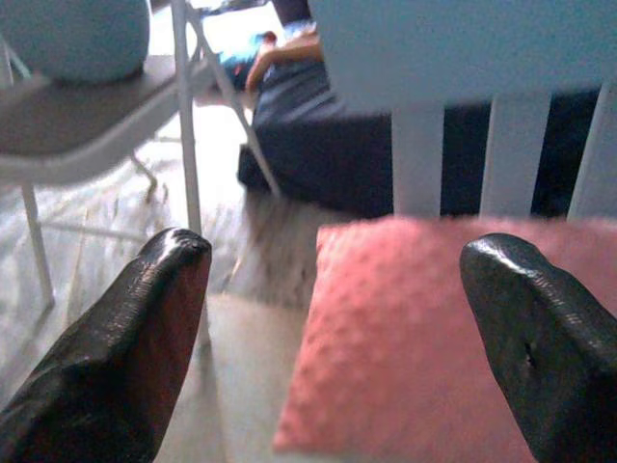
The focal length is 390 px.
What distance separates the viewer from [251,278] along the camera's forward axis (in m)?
0.808

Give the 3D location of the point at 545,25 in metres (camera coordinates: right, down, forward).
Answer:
(0.175, -0.156, 0.292)

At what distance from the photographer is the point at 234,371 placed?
2.238 ft

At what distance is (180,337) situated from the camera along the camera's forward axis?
7.9 centimetres

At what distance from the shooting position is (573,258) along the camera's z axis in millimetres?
304

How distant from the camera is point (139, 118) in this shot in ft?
1.786

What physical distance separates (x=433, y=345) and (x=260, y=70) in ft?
2.760

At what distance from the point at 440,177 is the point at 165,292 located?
13.77 inches

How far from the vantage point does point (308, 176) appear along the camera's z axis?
2.781 feet

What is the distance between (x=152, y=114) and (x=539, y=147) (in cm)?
49.8

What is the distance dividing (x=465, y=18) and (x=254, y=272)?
2.053 feet

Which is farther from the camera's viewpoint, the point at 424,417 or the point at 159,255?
the point at 424,417

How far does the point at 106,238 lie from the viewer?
966mm

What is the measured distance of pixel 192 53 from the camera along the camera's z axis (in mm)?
623

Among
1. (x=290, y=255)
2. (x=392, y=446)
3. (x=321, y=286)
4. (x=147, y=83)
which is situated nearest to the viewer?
(x=392, y=446)

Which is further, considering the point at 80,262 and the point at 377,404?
the point at 80,262

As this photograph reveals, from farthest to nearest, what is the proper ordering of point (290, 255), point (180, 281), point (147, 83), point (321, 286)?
point (290, 255) > point (147, 83) > point (321, 286) > point (180, 281)

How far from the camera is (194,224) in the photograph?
651 mm

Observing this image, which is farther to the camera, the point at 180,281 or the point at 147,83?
the point at 147,83

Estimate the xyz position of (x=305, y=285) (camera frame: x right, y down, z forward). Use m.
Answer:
(-0.016, 0.106, 0.779)

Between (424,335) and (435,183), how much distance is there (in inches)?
6.58

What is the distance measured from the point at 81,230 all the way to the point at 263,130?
414 mm

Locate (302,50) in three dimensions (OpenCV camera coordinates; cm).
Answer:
(-2.6, -43.7, 93.5)
